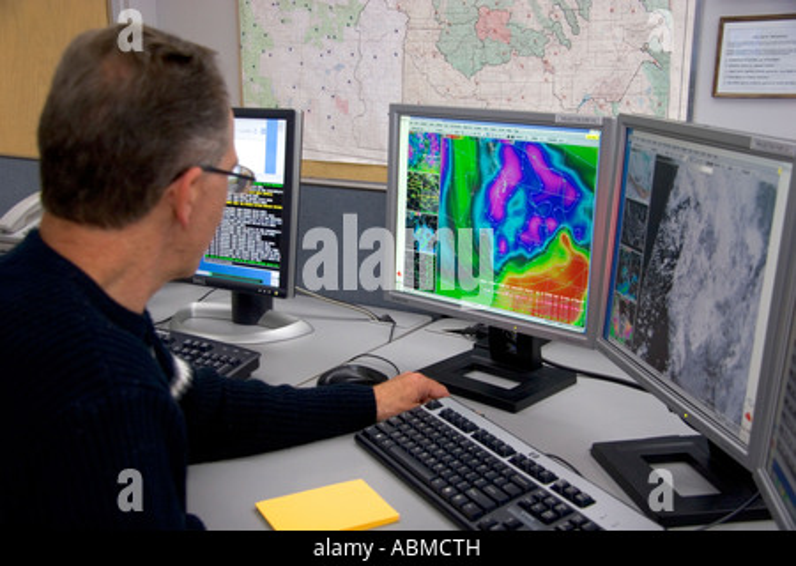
Please tell me whether the keyboard near 490,476 or the computer monitor near 501,236 is farther from the camera.
1. the computer monitor
2. the keyboard
1
Does the computer mouse near 352,375 appear deeper in the image than the yellow sticky note near 329,508?
1. No
2. Yes
2
Could you work out the distance between the yellow sticky note near 329,508 and the computer monitor near 501,236?
1. 0.21 meters
2. 0.13 meters
3. 0.52 meters
4. 0.33 meters
3
depth from camera for the monitor stand near 681,504
1. 3.52 meters
2. 5.60 meters
3. 2.21 meters
4. 1.39 meters
4
Which is closest to the camera between the spot at 775,149 and the spot at 237,418?
1. the spot at 775,149
2. the spot at 237,418
1
